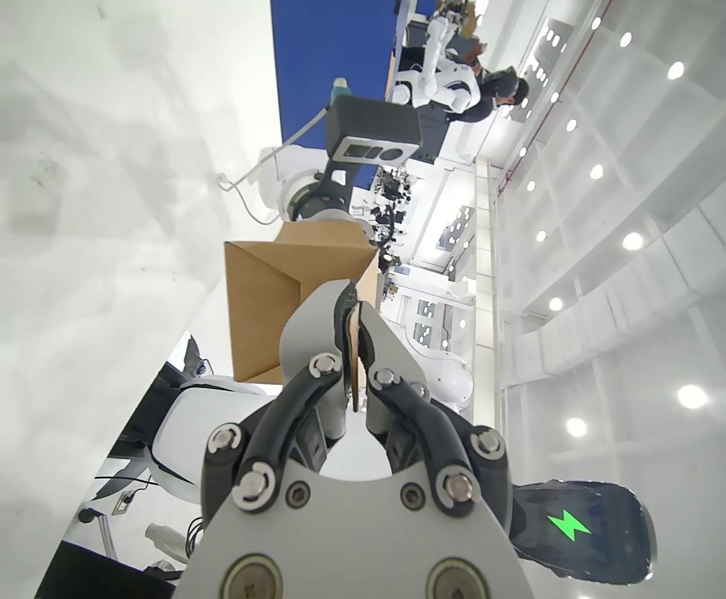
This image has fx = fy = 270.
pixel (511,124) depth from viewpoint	6.3 m
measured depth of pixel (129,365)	0.3 m
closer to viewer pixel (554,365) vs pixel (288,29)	Pixel (288,29)
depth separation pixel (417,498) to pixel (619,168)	3.7 m
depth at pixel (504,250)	6.1 m
